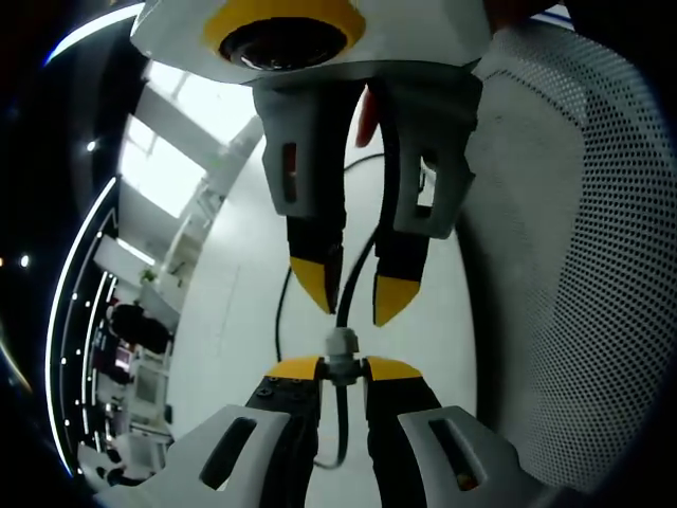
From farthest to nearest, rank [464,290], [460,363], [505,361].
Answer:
[464,290] > [460,363] > [505,361]

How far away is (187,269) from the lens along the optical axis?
134.62 inches

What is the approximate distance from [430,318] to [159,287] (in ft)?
11.78

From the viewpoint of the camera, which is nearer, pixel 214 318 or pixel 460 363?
pixel 460 363

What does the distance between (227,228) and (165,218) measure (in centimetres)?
352.8

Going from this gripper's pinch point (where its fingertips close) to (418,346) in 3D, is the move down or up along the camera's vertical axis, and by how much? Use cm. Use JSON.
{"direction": "down", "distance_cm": 4.1}

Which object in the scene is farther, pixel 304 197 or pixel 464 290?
pixel 464 290

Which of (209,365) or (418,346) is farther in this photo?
(209,365)

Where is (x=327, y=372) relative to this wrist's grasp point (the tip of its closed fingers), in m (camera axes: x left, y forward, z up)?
(0.011, -0.012, 0.000)

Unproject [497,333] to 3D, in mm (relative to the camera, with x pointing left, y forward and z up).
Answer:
(-157, 177, -78)

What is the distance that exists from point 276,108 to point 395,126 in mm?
46

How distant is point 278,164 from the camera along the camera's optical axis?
3.43 inches

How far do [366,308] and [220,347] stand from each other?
42.6 cm

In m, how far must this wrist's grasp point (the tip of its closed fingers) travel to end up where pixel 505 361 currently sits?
0.17

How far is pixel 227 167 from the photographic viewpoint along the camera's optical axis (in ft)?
4.76

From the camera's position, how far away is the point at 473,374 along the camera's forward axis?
0.562 ft

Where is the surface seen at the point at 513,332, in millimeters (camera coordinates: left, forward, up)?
(-167, 162, -75)

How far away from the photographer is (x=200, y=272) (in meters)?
0.89

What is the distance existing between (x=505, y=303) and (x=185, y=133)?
10.622 ft

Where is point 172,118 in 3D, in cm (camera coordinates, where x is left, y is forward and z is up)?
(209.2, 177.8, 171.0)

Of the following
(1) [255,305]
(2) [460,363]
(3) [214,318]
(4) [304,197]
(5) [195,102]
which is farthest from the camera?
(5) [195,102]

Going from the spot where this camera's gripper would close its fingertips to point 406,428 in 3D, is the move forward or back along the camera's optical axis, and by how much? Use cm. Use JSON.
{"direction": "back", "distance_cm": 6.8}

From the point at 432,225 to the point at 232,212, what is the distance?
1.05m

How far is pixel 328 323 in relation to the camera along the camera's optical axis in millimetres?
316

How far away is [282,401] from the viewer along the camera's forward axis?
0.212ft

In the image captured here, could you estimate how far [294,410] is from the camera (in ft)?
0.20

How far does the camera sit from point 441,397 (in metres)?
0.18
